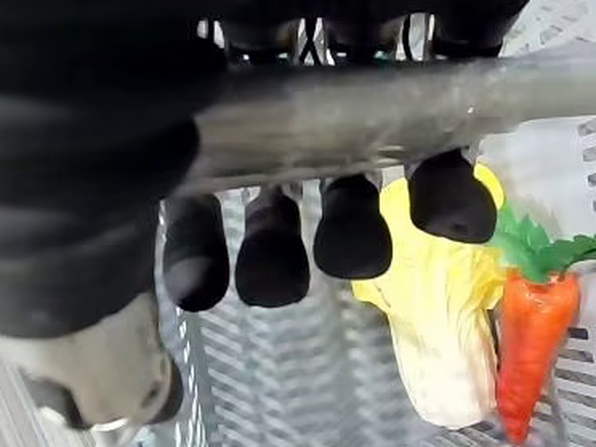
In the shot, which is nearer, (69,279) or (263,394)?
(69,279)

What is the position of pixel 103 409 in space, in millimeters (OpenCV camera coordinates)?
(-33, 31, 79)

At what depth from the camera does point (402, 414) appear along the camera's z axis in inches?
13.90

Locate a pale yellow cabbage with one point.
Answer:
(441, 330)

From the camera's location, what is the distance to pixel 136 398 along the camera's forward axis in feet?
0.268

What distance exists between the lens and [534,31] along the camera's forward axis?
0.288 m

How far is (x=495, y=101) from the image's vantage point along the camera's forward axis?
0.333 ft

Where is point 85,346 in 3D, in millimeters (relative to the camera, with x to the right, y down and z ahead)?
(-32, 19, 71)

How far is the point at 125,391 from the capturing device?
0.261 feet

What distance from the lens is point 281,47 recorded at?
0.100 metres

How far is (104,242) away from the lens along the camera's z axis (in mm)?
62

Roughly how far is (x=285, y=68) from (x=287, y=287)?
5.7 cm

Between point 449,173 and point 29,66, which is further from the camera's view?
point 449,173

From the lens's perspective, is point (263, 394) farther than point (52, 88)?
Yes

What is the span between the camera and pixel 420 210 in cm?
11.5

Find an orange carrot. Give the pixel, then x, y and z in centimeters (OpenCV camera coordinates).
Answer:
(532,330), at (13.7, 6.3, 28.9)

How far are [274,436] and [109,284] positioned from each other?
0.311 metres

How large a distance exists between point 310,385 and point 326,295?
0.066 m
